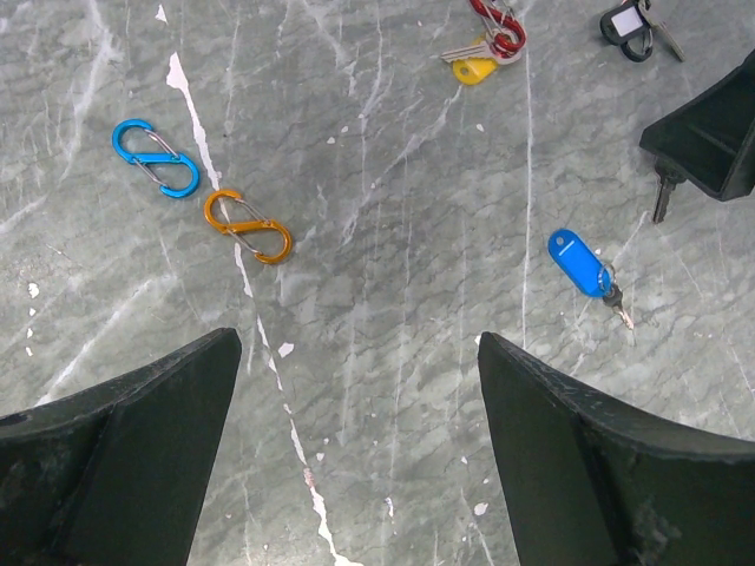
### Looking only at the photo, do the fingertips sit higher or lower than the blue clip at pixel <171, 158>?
Lower

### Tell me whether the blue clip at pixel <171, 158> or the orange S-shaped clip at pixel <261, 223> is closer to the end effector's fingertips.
The orange S-shaped clip

